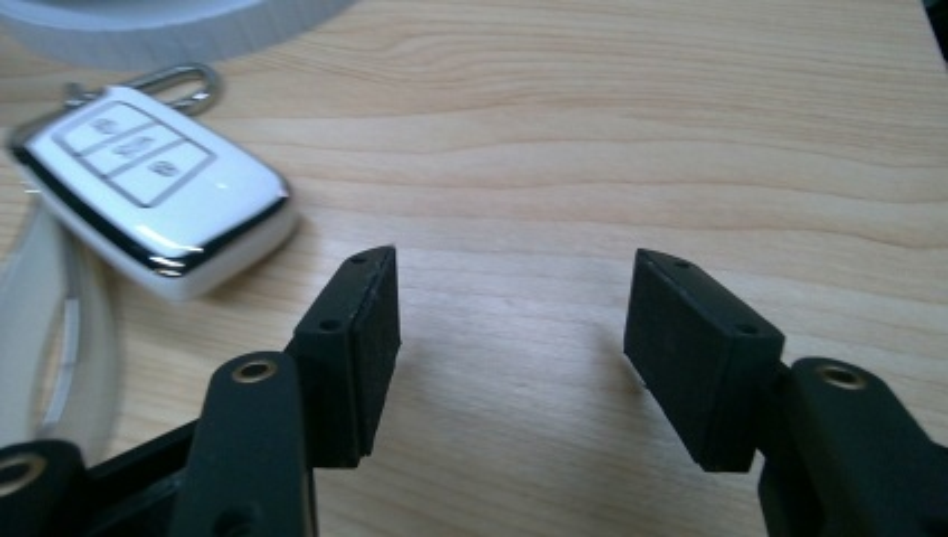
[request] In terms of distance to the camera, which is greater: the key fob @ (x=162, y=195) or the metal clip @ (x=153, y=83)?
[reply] the metal clip
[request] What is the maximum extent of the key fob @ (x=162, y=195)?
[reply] 6 centimetres
